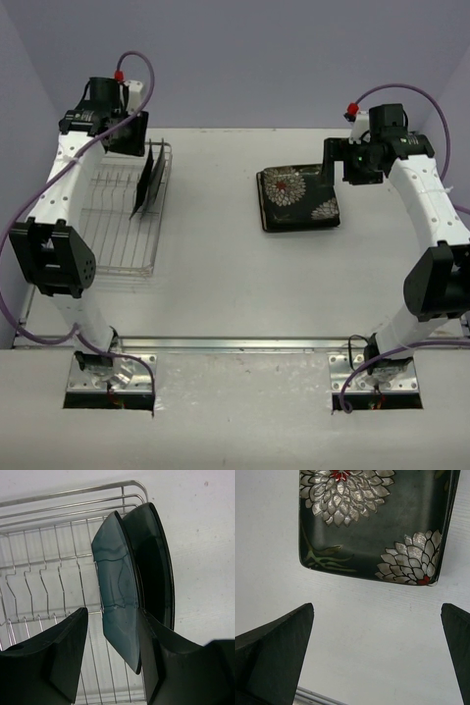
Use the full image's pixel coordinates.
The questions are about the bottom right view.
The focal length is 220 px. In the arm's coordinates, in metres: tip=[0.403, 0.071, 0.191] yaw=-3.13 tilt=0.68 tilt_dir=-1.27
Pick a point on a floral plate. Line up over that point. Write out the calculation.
Floral plate: at (371, 513)
Spot straight below the gripper: (400, 574)
Offset right in the picture: about -0.039 m
Offset up in the picture: about 0.076 m
Picture right, in the arm's axes = (cos(yaw), sin(yaw)) = (cos(-3.13), sin(-3.13)) = (-1.000, -0.012)
Picture up, in the arm's axes = (-sin(yaw), cos(yaw)) = (0.012, -1.000)
Move = offset right * picture right + offset up * picture up = -0.039 * (-1.000, -0.012) + 0.076 * (0.012, -1.000) = (0.040, -0.076) m
Target = tip + move = (0.403, 0.071) + (0.040, -0.076) = (0.443, -0.005) m
Length of the move = sqrt(0.040^2 + (-0.076)^2) = 0.086 m
Already lined up (within 0.02 m)? 0.086 >= 0.02, so no
